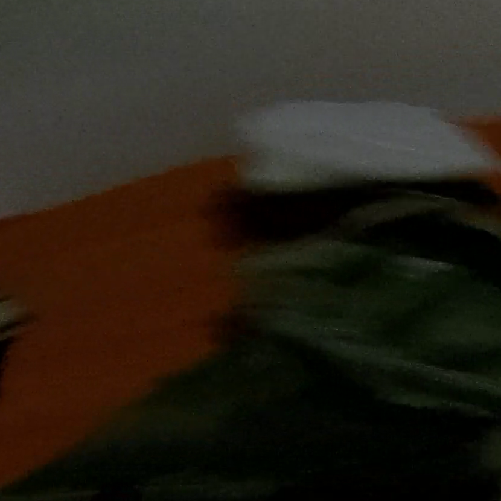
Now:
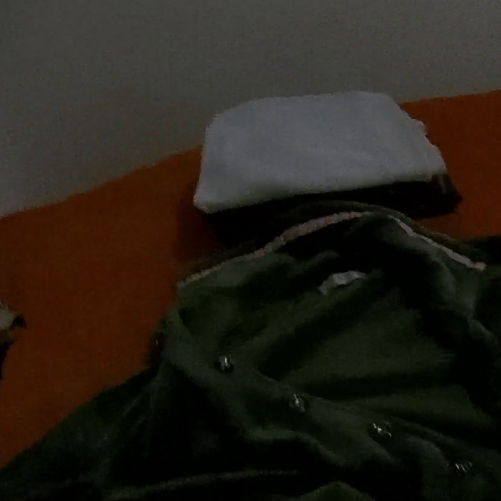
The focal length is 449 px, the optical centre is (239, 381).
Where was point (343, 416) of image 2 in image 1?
[481, 388]
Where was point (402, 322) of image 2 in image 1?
[497, 304]
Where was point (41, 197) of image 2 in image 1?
[30, 208]
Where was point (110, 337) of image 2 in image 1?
[150, 330]
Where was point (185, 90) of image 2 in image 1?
[197, 103]
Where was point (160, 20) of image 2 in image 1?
[180, 28]
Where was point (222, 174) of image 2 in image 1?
[284, 159]
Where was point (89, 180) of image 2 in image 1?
[84, 193]
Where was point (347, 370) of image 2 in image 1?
[463, 347]
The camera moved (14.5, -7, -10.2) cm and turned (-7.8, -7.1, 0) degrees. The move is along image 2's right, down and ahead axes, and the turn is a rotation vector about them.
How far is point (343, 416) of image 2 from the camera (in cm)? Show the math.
In image 1: (481, 388)
Lens distortion: too large to triangulate
Depth by eye ~ 40.7 cm
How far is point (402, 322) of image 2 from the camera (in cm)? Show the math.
In image 1: (497, 304)
Lens distortion: too large to triangulate
Depth by eye ~ 46.4 cm
